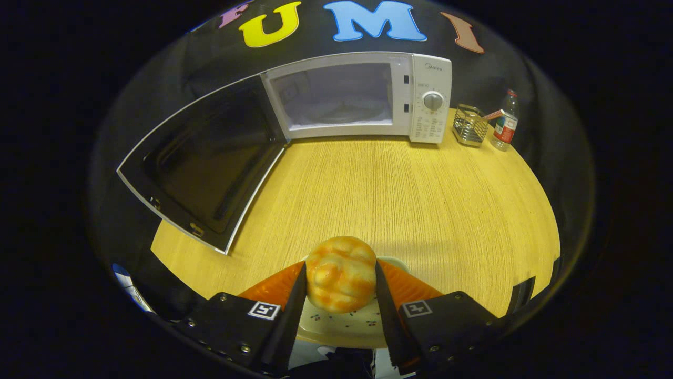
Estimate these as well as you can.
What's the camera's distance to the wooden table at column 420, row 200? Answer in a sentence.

That's 28.4 cm.

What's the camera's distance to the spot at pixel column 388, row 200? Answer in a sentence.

That's 29.6 cm.

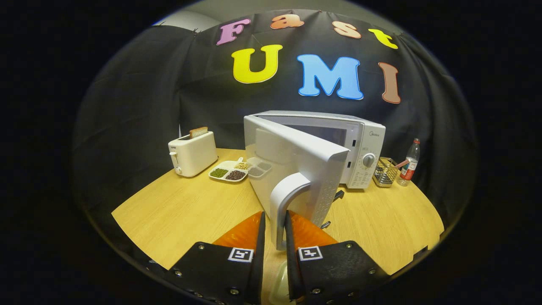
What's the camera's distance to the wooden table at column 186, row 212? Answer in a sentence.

That's 31.8 cm.

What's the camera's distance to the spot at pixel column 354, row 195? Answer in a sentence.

That's 37.7 cm.

